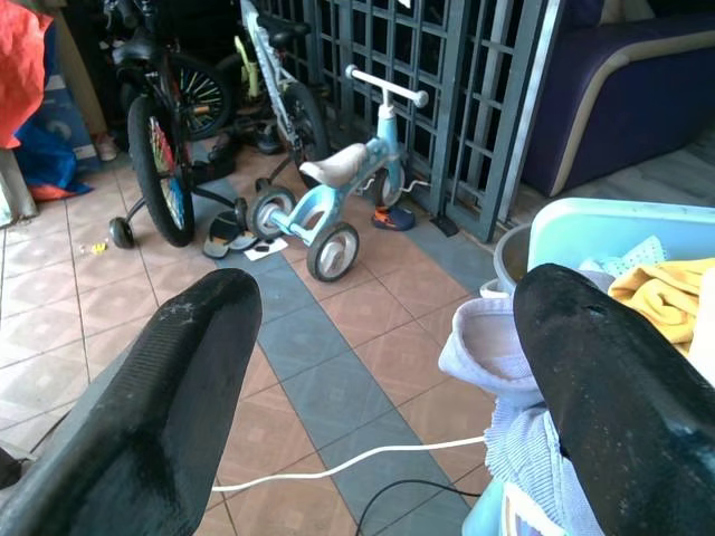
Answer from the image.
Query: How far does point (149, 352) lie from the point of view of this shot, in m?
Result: Approximately 0.06 m.
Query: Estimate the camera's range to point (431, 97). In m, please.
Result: Approximately 1.40 m.
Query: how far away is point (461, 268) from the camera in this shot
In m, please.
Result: Approximately 1.33 m.
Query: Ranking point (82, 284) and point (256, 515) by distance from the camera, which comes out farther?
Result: Point (82, 284).
